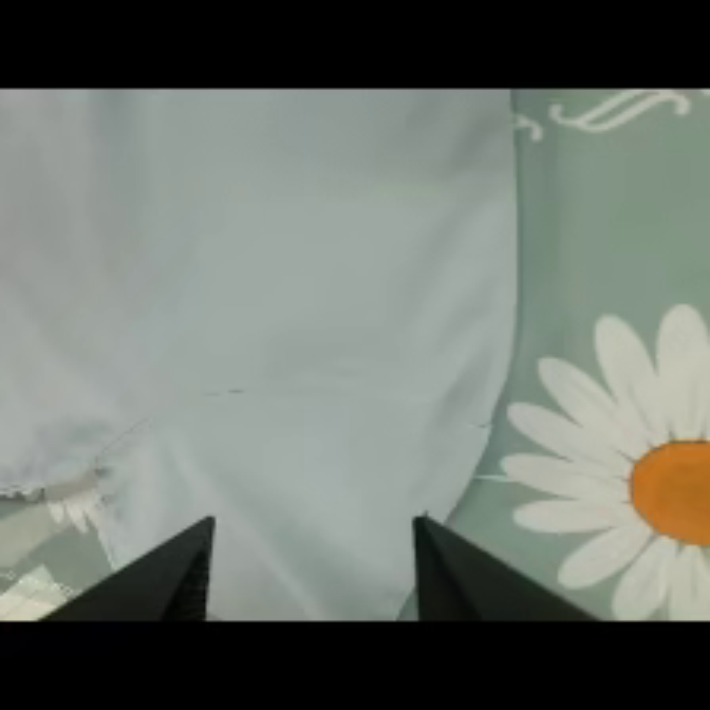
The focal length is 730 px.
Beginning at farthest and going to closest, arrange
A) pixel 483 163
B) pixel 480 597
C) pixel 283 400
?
pixel 283 400
pixel 483 163
pixel 480 597

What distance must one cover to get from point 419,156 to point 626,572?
0.508ft

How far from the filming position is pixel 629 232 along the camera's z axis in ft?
0.653

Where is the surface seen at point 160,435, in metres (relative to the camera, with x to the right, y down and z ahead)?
(-0.070, 0.019, 0.345)

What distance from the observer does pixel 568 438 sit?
0.776 feet

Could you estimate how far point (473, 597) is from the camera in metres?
0.149

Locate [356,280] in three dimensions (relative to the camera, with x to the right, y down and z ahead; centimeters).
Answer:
(1.7, -4.0, 25.0)

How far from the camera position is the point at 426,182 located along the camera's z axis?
0.726 ft

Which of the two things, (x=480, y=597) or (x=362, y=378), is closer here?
(x=480, y=597)

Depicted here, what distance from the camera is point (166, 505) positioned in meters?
0.366

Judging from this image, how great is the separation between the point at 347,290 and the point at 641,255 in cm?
9.5

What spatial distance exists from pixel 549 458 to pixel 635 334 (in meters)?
0.053

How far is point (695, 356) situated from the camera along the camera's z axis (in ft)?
0.672

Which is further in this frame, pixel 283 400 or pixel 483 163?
pixel 283 400

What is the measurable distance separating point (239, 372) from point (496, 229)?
125 mm

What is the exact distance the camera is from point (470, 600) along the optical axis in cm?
15.1

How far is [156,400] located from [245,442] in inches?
1.95

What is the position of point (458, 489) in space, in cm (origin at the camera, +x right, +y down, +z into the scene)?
(5.6, 3.5, 27.0)

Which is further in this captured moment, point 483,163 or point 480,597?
point 483,163

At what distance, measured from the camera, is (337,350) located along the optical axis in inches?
10.56

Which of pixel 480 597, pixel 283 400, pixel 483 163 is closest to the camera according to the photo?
pixel 480 597

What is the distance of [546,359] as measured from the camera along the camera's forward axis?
22.8 centimetres

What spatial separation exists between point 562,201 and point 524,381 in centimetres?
5.9
